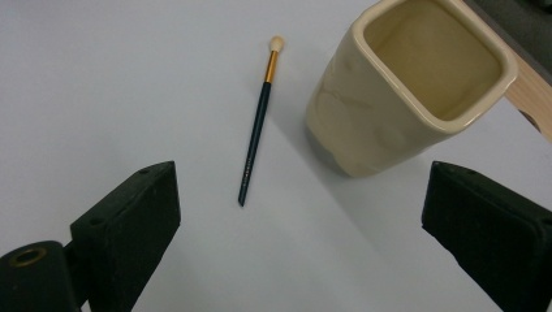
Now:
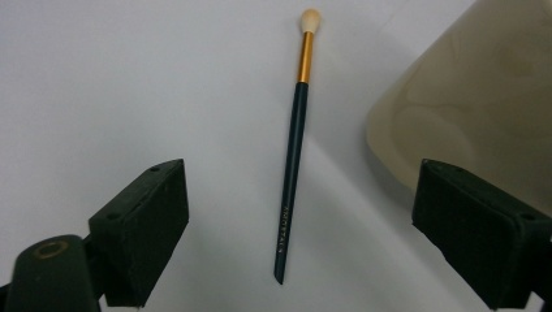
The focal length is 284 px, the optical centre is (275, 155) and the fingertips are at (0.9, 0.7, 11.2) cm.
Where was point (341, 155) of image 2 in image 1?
[290, 130]
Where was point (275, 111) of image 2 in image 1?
[247, 99]
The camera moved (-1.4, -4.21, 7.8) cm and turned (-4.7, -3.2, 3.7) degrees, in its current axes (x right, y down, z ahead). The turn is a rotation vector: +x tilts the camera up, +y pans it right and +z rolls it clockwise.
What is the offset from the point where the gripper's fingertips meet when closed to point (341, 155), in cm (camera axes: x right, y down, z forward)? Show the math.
In image 1: (290, 130)
Lens distortion: small
Corrected for the turn = (290, 130) rotated by (4.7, 3.2, -3.7) degrees = (304, 105)
Parallax in y = 105 - 155 = -50 px
Pixels from centre = 105 - 155 = -50 px
Depth = (focal length · move down - pixels from centre · move ahead) / parallax = (284 · (-4.21) - (-50) · 7.8) / (-50) = (-1195.64 - (-390)) / (-50) = -805.64 / (-50) = 16.1 cm
Right of the camera = (x - centre x) · depth / focal length = (341 - 275) · 16.1 / 284 = 3.7 cm
Down from the camera = (y - centre y) · depth / focal length = (155 - 155) · 16.1 / 284 = 0.0 cm
Offset = (right, down, depth) - fingertips = (3.7, 0.0, 16.1) - (0.9, 0.7, 11.2) = (2.8, -0.7, 4.9) cm
Is that point where the fingertips would close? no
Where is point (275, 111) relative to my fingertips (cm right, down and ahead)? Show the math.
In image 1: (247, 99)
Lens distortion: small
Corrected for the turn = (247, 99) rotated by (4.7, 3.2, -3.7) degrees = (258, 76)
Parallax in y = 76 - 111 = -35 px
Pixels from centre = 76 - 155 = -79 px
Depth = (focal length · move down - pixels from centre · move ahead) / parallax = (284 · (-4.21) - (-79) · 7.8) / (-35) = (-1195.64 - (-616.2)) / (-35) = -579.44 / (-35) = 16.6 cm
Right of the camera = (x - centre x) · depth / focal length = (275 - 275) · 16.6 / 284 = 0.0 cm
Down from the camera = (y - centre y) · depth / focal length = (111 - 155) · 16.6 / 284 = -2.6 cm
Offset = (right, down, depth) - fingertips = (0.0, -2.6, 16.6) - (0.9, 0.7, 11.2) = (-0.9, -3.3, 5.4) cm
Is that point where the fingertips would close? no
